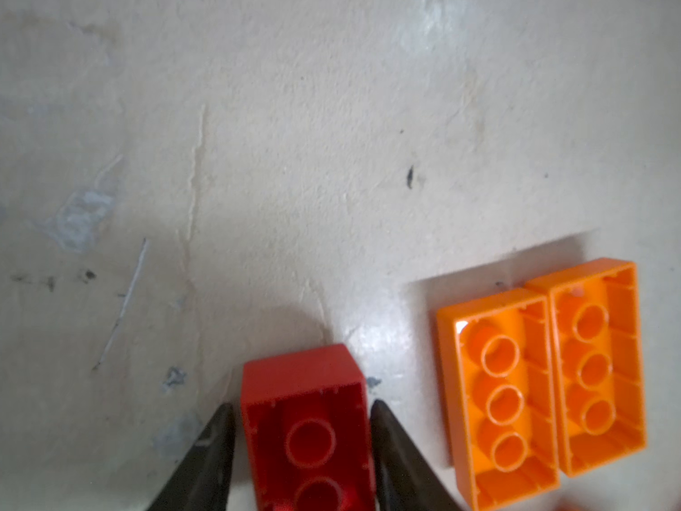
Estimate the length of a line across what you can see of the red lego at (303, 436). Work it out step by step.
Actual span: about 3.2 cm
Edge pixels: (247, 442), (368, 430)
Span in pixels = sqrt((368 - 247)^2 + (442 - 430)^2) = 122 px
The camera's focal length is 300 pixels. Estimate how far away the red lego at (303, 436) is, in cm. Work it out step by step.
Distance from the camera = focal length * actual span / span in pixels = 300 * 3.2 / 122 = 7.9 cm
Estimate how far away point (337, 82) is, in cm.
9.1
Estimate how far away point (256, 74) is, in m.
0.087
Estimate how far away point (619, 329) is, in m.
0.103
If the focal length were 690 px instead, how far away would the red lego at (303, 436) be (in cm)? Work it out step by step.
Distance from the camera = focal length * actual span / span in pixels = 690 * 3.2 / 122 = 18.1 cm
